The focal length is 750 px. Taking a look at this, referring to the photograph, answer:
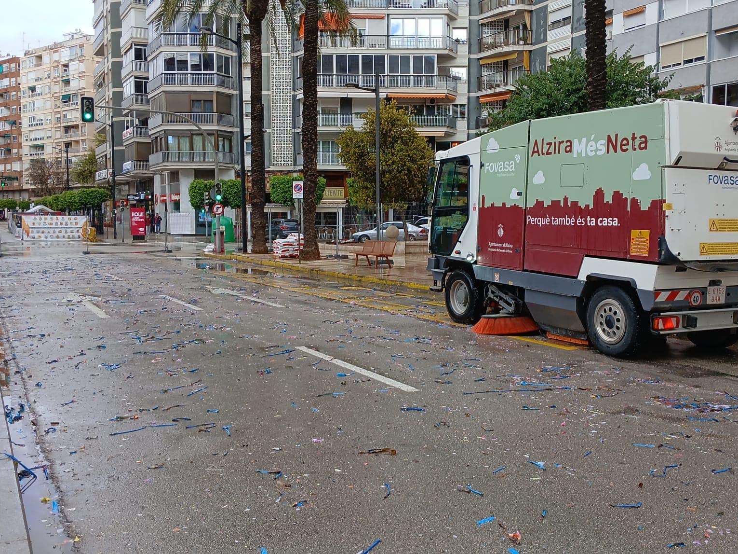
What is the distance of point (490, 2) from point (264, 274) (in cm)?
4342

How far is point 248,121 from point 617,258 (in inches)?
2340

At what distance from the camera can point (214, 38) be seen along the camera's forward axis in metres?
59.8

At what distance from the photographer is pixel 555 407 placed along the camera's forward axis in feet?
22.3

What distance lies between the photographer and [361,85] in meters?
57.7

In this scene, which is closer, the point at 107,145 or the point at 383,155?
the point at 383,155

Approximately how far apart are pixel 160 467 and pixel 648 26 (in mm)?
41064

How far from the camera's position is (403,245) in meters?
29.7

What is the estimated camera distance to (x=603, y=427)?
6.13 meters

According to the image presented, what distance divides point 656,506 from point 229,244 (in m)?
36.4

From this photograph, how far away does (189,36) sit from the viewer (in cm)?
5907

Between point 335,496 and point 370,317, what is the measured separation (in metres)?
7.98

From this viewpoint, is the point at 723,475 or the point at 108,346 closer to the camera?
the point at 723,475

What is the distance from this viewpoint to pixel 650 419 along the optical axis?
6395 millimetres

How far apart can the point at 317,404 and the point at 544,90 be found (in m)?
17.1

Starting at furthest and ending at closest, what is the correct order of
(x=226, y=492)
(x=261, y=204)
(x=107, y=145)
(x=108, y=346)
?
(x=107, y=145)
(x=261, y=204)
(x=108, y=346)
(x=226, y=492)

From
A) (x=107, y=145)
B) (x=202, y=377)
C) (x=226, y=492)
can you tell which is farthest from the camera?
(x=107, y=145)

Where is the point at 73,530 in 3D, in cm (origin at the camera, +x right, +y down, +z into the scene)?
(-172, 148, 447)

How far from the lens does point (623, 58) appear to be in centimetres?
2299

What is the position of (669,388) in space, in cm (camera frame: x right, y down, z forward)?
(313, 116, 759)

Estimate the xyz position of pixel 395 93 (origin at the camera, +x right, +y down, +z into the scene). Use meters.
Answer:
(2.08, -14.21, 57.95)

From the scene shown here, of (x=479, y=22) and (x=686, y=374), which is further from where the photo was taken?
(x=479, y=22)

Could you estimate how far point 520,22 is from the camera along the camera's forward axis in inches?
2236
